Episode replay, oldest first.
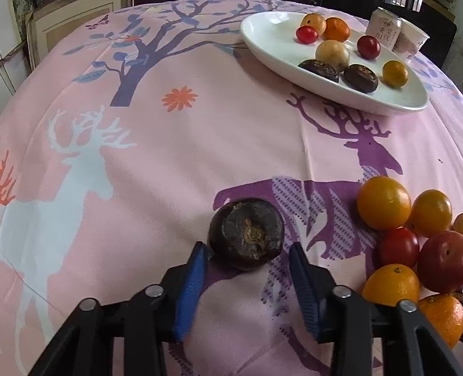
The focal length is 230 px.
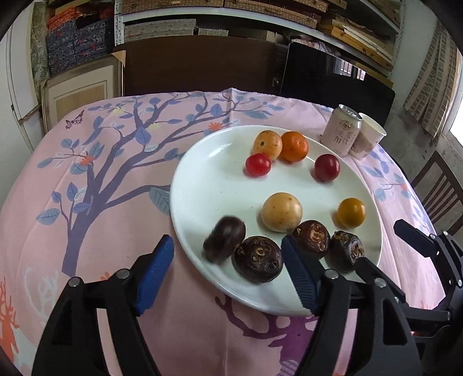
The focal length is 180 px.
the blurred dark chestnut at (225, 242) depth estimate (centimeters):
12.5
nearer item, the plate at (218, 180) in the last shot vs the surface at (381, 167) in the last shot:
plate at (218, 180) in the last shot
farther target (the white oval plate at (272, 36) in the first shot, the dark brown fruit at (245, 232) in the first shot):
white oval plate
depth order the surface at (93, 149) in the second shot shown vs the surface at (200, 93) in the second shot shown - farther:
surface at (200, 93) in the second shot shown
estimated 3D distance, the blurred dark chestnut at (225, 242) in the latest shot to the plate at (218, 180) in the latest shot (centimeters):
10.3
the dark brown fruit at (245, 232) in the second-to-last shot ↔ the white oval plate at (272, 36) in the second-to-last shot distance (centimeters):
27.8
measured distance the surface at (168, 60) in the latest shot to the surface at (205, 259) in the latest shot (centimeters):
99.2
